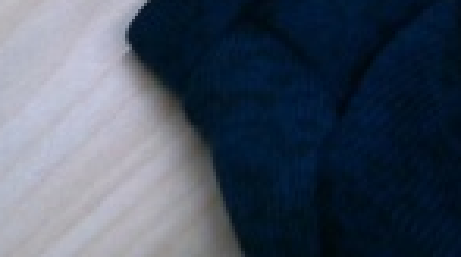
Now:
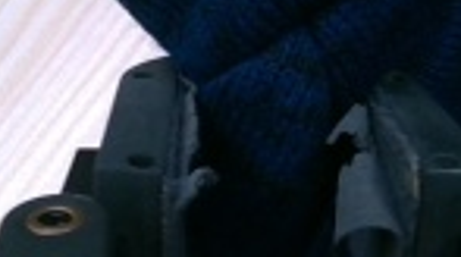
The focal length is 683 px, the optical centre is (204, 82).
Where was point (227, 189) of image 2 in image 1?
moved
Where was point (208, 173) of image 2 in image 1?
moved
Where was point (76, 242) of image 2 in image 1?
on the gripper
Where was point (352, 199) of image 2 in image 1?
on the gripper
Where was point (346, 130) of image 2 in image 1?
moved
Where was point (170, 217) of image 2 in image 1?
on the gripper
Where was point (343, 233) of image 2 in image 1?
on the gripper
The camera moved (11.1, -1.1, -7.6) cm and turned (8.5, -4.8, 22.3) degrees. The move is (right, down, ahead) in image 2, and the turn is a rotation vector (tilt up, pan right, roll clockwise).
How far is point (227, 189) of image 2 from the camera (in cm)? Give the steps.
Match in image 1: it moved, so can't triangulate
Depth by eye ≈ 10.9 cm
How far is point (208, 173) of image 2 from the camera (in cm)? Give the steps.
Match in image 1: it moved, so can't triangulate
Depth by eye ≈ 10.4 cm
